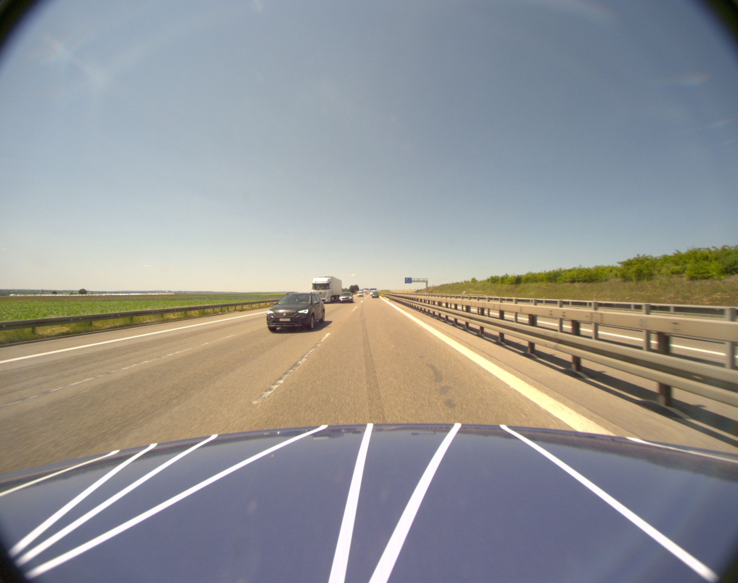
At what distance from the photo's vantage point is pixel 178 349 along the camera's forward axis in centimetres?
824

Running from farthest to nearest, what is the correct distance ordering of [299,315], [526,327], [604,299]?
[604,299]
[526,327]
[299,315]

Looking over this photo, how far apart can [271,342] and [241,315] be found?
1346 cm

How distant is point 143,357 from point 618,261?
165ft

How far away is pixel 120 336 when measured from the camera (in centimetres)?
1138

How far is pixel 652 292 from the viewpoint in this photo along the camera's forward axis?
2753 cm

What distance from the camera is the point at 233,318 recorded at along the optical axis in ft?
59.3

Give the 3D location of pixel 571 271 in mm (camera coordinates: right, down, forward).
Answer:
(35480, -4004, 45732)

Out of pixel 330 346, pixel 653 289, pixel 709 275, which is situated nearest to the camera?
pixel 330 346

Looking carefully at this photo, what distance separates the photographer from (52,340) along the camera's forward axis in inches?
393

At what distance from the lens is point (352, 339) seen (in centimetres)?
901

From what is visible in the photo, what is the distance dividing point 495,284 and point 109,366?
74484mm

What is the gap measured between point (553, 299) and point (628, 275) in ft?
29.4

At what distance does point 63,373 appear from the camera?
590 cm

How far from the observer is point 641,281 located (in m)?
30.2

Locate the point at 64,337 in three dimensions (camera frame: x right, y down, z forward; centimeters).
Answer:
(-1232, 172, 1043)

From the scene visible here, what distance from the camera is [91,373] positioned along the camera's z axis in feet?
19.2

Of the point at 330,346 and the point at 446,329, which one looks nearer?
the point at 330,346

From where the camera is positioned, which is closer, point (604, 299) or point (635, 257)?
point (604, 299)

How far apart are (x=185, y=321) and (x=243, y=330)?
7508mm

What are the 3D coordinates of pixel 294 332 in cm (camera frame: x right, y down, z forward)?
(-325, 163, 1110)

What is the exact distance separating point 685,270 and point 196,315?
45.7m

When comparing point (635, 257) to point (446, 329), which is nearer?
point (446, 329)
